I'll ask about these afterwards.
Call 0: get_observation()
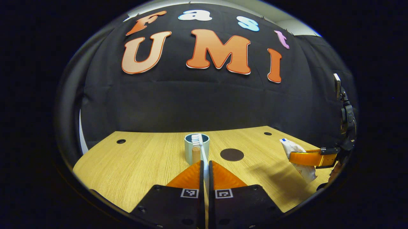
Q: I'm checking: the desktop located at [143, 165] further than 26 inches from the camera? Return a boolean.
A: False
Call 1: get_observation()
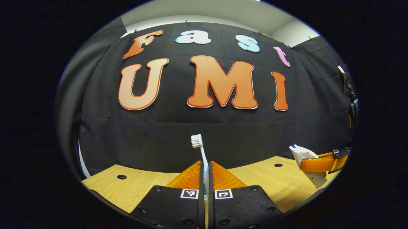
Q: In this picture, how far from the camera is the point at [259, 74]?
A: 20.8 inches.
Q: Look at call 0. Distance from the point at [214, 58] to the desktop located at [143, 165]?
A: 25.2 inches.
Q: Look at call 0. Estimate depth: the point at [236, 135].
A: 21.6 inches.
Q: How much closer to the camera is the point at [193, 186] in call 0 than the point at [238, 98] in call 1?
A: 16.8 inches.
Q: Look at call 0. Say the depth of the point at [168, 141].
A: 18.3 inches.
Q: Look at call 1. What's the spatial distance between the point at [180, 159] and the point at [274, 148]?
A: 23.6 inches.
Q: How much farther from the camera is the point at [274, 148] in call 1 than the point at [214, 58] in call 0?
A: 2.9 inches.
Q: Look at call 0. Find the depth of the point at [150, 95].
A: 19.3 inches.
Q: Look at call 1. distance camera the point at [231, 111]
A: 19.6 inches.
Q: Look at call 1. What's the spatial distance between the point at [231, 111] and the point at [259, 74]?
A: 14.0 inches.
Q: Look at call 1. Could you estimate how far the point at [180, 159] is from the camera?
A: 18.3 inches.
